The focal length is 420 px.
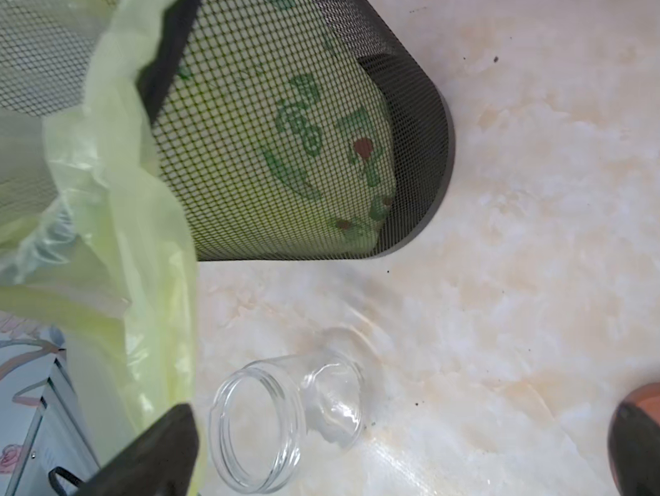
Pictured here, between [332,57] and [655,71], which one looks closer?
[332,57]

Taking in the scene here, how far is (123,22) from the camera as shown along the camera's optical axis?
11.6 centimetres

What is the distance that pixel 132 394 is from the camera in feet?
0.522

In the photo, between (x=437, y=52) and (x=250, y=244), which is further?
(x=437, y=52)

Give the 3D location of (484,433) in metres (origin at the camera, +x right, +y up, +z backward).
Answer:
(0.120, -0.130, -0.320)

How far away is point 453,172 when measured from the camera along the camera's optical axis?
1.160ft

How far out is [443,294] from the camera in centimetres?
35.1

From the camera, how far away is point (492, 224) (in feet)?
1.073

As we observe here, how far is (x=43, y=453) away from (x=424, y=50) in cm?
76.7

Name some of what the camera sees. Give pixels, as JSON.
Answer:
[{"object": "empty jar", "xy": [271, 434]}]

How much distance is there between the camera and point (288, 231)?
256mm

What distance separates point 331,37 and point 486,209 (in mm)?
186

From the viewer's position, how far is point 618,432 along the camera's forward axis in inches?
3.52

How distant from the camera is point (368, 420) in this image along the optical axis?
1.269 feet

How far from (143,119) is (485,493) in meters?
0.327

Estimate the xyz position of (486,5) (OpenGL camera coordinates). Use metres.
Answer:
(0.143, 0.206, -0.343)

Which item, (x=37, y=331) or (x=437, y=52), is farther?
(x=37, y=331)

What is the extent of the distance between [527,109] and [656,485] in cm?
29.9
